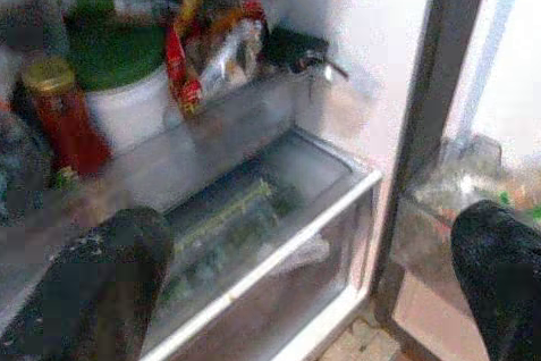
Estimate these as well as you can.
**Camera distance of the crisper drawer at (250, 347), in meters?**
Around 0.617 meters.

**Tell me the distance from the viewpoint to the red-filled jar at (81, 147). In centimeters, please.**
Around 39.0 centimeters.

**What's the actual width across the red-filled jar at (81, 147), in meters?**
Around 0.036 meters.

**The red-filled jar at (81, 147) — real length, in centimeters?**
Around 9.9 centimeters.

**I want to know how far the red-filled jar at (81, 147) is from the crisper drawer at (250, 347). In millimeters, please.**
Around 353 millimeters.

